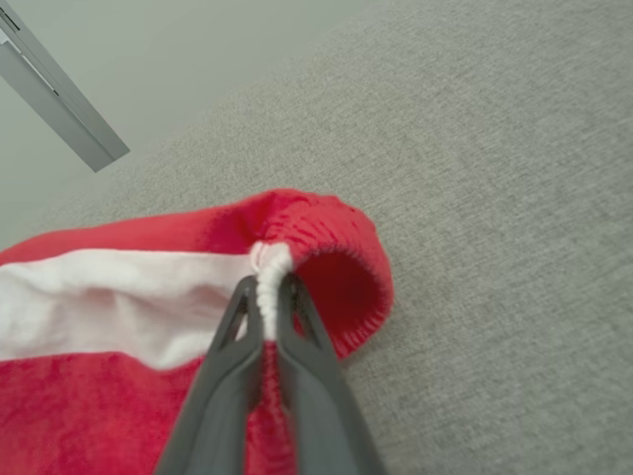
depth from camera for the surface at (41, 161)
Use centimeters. 60.4 cm
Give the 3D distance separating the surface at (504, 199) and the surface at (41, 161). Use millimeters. 677 mm
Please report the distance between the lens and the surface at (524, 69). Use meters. 0.188 m
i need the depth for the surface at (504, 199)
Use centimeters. 14.8 cm
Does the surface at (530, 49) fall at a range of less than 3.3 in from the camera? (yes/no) no
